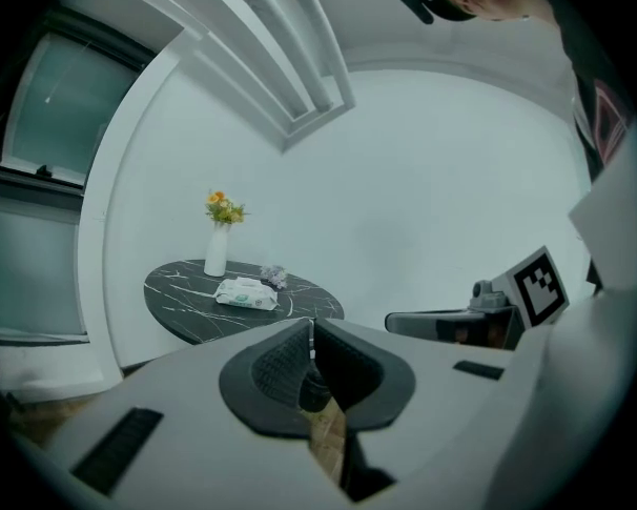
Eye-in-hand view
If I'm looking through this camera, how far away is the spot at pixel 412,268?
0.760 m
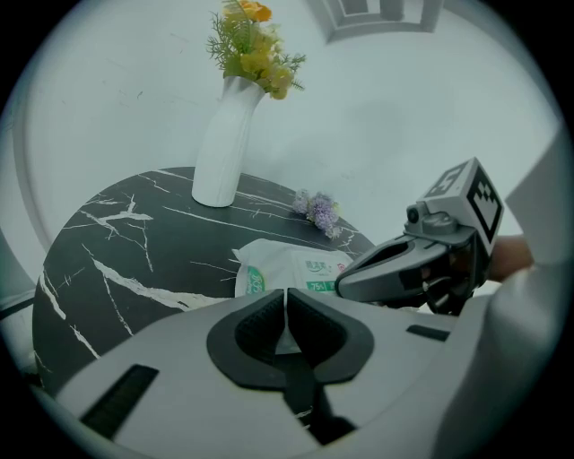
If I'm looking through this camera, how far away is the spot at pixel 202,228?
0.192 m
